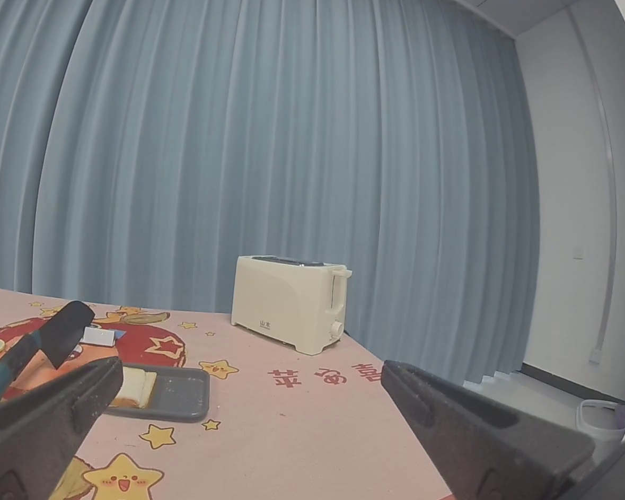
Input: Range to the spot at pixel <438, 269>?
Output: 1550 mm.
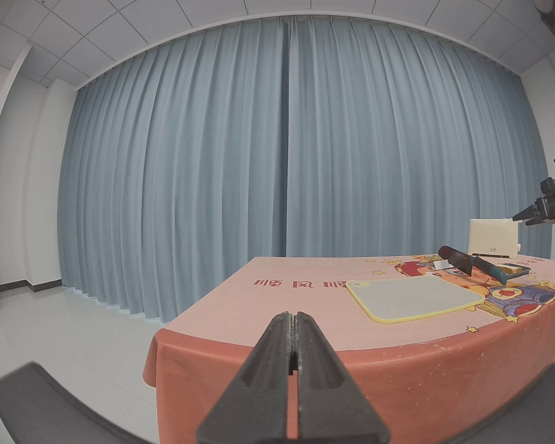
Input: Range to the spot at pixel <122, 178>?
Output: 1424 mm.
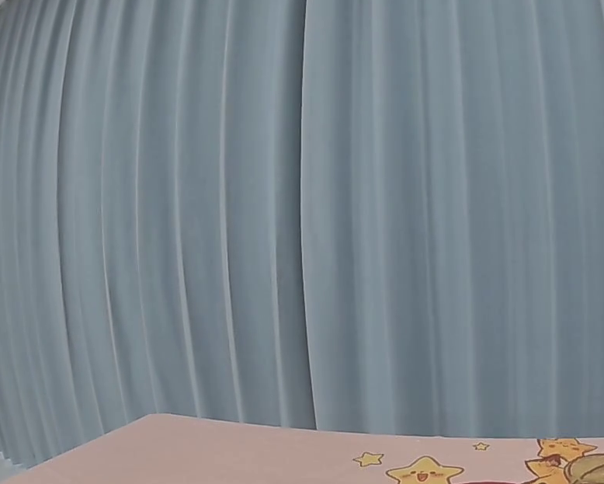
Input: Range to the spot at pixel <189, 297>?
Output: 1345 mm.
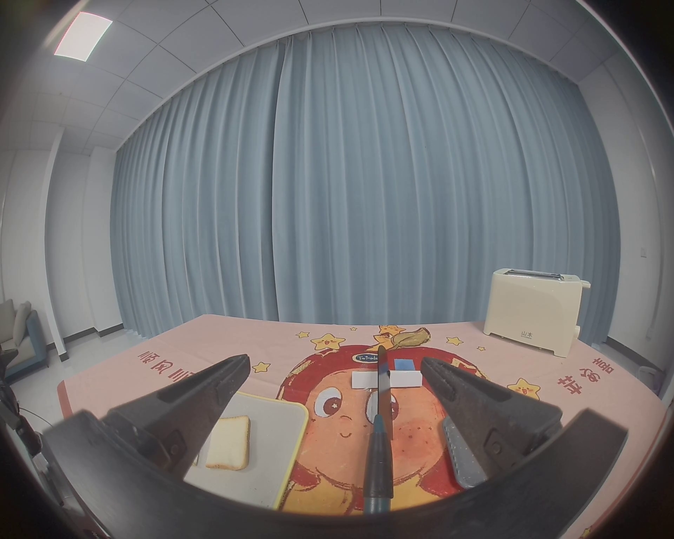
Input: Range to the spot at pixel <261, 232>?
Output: 1028 mm.
